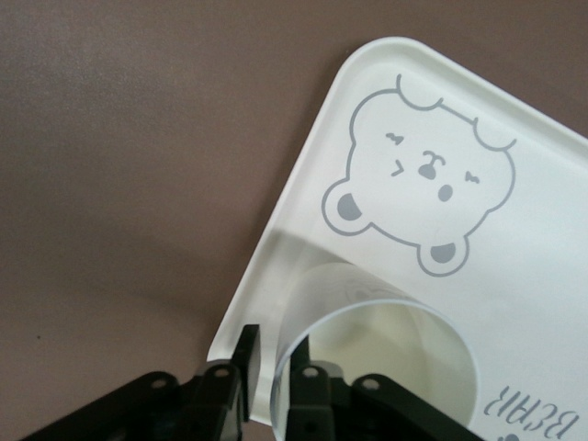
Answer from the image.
Could you estimate how far pixel (x=184, y=112) is from the camera (millimeters)? Tell me briefly. -> Pixel (x=184, y=112) has a depth from the camera of 184 mm.
Pixel (x=367, y=248) is how far from the camera (millimeters)? Tell me briefly. -> From the viewpoint of this photo, pixel (x=367, y=248) is 202 mm away.
What's the distance between pixel (x=184, y=112) and pixel (x=367, y=248) (millimeters)? Tell me briefly. -> The distance of pixel (x=184, y=112) from pixel (x=367, y=248) is about 123 mm.
